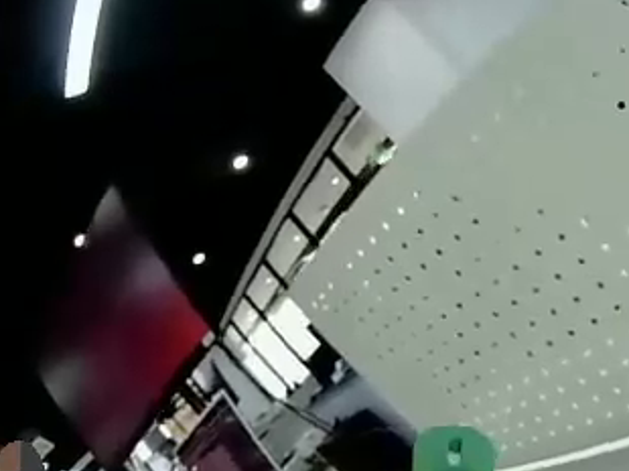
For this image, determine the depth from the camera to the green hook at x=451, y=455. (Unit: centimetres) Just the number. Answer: 10.9
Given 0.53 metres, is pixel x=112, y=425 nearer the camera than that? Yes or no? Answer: No
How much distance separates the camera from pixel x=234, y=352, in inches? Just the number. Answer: 276.9
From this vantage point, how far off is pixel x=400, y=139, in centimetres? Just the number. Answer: 284.8
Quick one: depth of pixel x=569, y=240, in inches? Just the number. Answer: 11.1
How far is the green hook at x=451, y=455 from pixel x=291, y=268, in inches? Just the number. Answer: 216.8
